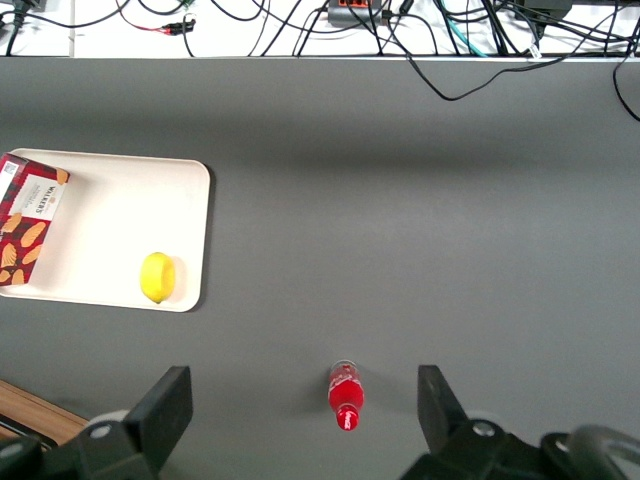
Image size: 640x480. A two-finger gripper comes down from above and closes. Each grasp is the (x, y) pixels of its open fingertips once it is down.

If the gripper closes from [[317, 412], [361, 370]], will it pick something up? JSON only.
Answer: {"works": false, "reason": "slips"}

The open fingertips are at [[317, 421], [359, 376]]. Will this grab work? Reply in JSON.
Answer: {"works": false, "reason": "slips"}

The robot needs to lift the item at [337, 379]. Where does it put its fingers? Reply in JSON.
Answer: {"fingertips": [[319, 392], [374, 417]]}

